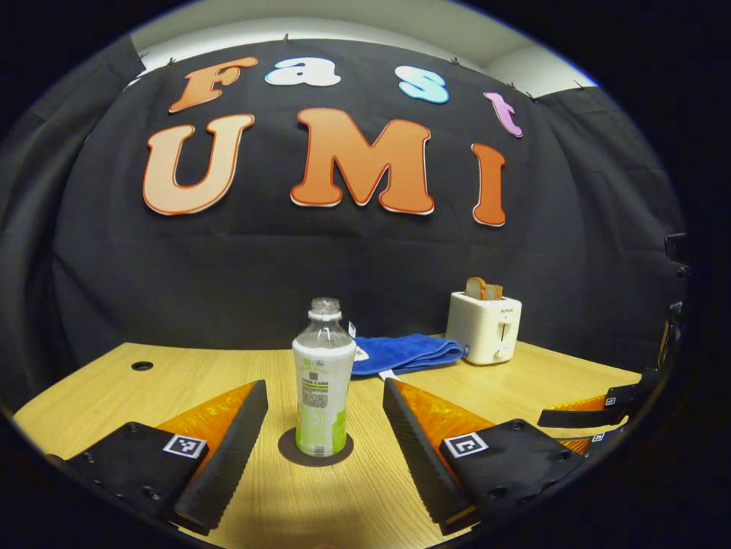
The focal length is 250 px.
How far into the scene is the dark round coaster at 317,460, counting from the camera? About 17.7 cm.
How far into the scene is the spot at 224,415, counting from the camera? About 8.3 cm.
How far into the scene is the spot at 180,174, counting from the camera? About 39.5 cm.
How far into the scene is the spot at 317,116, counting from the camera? About 46.3 cm.
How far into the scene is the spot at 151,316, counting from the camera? About 39.6 cm.
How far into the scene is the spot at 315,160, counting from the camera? About 46.9 cm.
